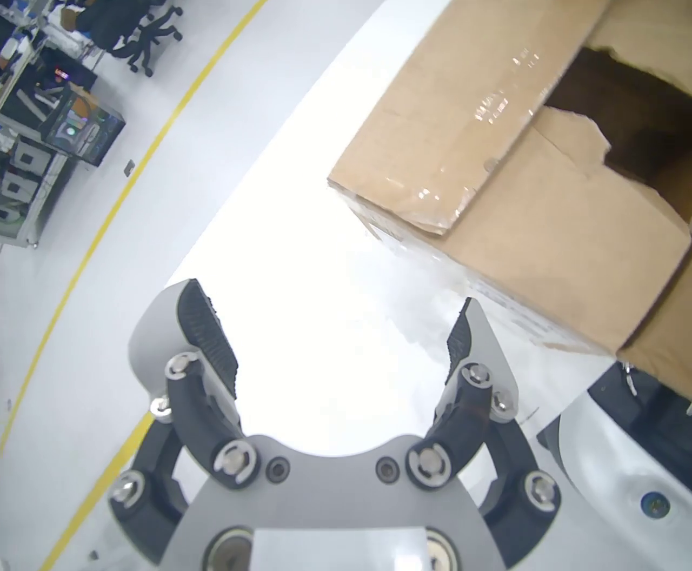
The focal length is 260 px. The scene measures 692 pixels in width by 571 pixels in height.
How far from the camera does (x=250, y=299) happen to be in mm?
449

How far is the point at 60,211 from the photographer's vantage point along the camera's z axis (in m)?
2.262

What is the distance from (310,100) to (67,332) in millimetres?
2582

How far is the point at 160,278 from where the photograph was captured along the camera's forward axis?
1.512 metres

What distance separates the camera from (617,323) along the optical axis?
13.5cm

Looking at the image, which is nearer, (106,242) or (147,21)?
(106,242)

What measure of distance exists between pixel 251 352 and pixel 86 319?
216.0cm

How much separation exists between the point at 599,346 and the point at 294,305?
0.349 meters

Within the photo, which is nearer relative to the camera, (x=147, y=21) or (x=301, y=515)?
(x=301, y=515)

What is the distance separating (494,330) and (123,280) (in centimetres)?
211.1

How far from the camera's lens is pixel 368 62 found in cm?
42.0

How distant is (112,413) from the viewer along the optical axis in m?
1.495

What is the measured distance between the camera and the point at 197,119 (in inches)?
64.13

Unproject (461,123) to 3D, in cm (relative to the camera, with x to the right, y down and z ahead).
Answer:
(9.4, -12.4, 18.9)

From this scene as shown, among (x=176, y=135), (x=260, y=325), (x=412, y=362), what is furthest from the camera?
(x=176, y=135)

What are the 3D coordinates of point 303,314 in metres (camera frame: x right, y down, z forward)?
(-0.052, 0.041, 0.403)

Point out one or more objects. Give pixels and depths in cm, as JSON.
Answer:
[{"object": "box", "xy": [486, 161], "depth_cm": 17.6}]

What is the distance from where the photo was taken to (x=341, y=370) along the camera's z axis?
0.367m
